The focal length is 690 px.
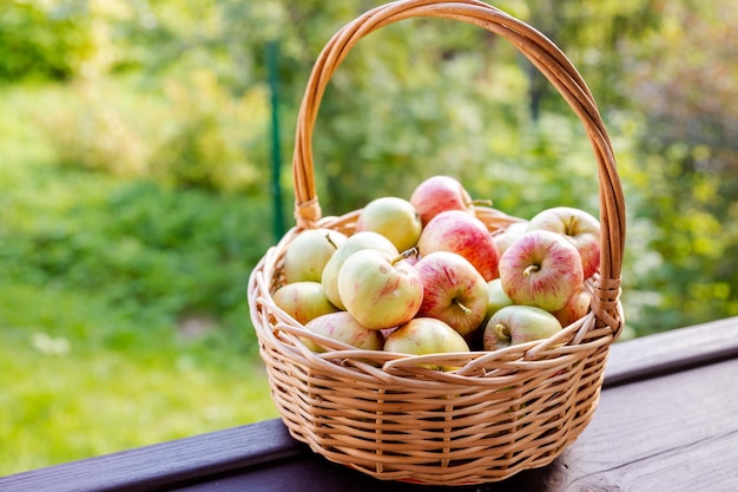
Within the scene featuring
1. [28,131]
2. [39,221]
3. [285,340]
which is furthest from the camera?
[28,131]

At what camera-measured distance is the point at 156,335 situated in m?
2.46

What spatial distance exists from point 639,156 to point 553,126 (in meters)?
0.46

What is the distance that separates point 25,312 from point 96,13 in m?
1.26

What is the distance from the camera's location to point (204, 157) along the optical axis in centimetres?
346

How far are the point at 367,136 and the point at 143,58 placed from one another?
124 cm

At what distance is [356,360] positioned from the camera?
699 mm

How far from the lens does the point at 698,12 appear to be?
3.26m

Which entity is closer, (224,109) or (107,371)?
(107,371)

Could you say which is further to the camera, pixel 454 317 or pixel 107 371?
pixel 107 371

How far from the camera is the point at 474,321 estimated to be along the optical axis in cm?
81

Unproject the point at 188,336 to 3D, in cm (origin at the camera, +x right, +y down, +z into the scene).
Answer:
(-66, 33, 252)

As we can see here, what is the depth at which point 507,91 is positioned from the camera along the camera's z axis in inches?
155

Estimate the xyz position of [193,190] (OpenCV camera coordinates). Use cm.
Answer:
(-89, -28, 353)

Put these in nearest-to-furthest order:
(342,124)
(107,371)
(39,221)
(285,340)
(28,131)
(285,340), (107,371), (342,124), (39,221), (28,131)

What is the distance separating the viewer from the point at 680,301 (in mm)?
2559

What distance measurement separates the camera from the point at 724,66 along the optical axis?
114 inches

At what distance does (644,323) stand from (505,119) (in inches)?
55.0

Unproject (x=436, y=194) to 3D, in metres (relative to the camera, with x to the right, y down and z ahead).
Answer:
(0.10, -0.08, 1.04)

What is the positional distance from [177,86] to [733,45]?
260 cm

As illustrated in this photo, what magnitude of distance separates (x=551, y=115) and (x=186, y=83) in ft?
5.94

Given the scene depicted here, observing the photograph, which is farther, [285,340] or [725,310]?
[725,310]

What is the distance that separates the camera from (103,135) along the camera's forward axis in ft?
12.7
